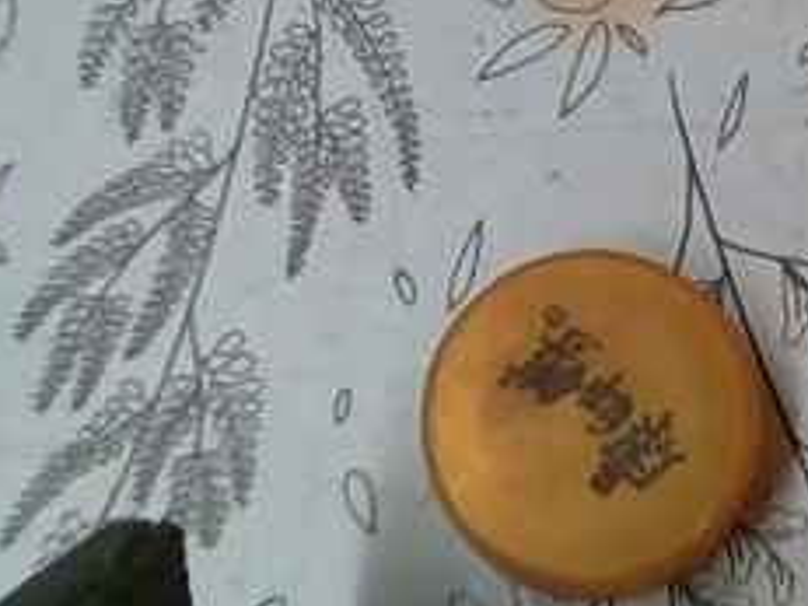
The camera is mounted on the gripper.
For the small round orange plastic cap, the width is 2.9 centimeters.
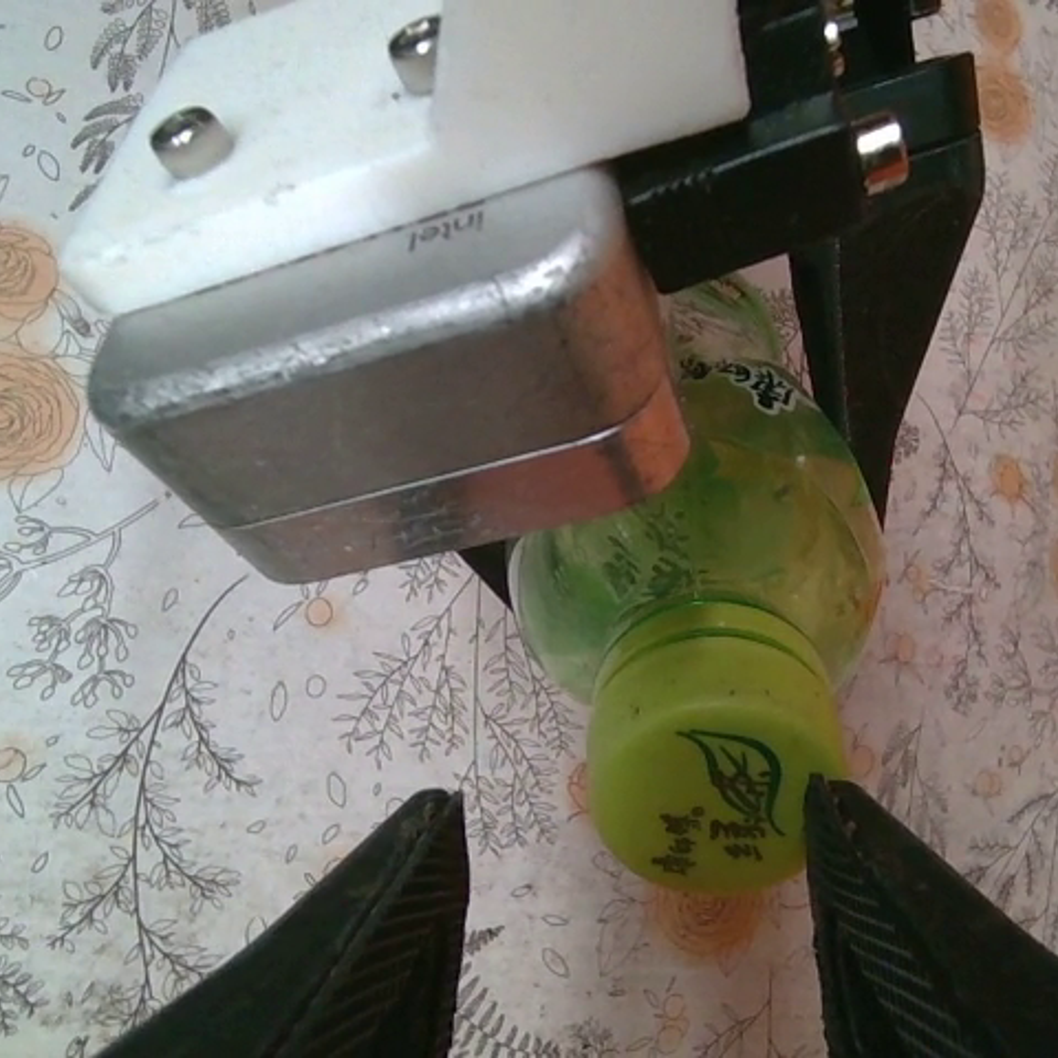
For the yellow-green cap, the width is 2.7 centimeters.
